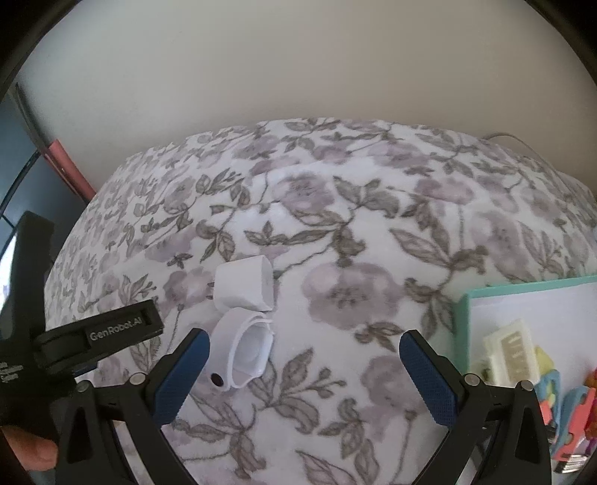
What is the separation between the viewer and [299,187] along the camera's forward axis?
0.241 metres

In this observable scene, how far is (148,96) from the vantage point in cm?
37.2

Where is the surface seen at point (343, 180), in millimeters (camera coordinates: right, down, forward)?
(44, -90, 236)

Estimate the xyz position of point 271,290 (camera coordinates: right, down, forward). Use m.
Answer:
(-0.025, 0.022, 0.184)

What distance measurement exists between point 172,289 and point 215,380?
130mm

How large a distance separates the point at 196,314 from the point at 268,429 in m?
0.120

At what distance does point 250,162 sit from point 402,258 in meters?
0.241

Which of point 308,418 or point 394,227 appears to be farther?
point 394,227

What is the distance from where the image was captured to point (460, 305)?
130 mm

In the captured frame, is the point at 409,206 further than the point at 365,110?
No

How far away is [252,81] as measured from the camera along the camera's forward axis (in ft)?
1.040

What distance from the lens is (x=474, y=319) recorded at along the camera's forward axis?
0.444 feet

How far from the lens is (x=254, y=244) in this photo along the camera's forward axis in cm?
21.9

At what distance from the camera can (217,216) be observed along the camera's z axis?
0.765 ft

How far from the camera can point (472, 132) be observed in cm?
26.0

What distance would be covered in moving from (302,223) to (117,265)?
273mm

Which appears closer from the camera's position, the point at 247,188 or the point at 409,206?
the point at 409,206

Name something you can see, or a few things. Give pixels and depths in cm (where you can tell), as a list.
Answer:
- flowered cloth [336, 243]: 19.9 cm
- plain cream wall [299, 75]: 29.1 cm
- teal-rimmed white box [463, 310]: 12.4 cm
- pink strip [71, 168]
